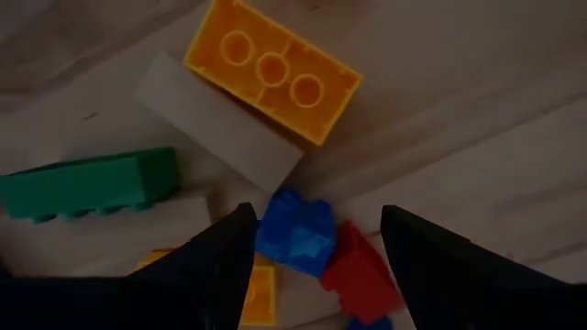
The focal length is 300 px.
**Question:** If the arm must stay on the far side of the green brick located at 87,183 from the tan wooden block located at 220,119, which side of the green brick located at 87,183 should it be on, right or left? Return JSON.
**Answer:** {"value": "left"}

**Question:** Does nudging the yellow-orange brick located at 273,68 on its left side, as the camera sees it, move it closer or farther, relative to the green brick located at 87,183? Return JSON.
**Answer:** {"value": "farther"}

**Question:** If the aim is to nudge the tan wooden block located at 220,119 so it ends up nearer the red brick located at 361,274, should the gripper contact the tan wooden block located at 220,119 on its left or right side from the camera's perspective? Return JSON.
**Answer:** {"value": "left"}

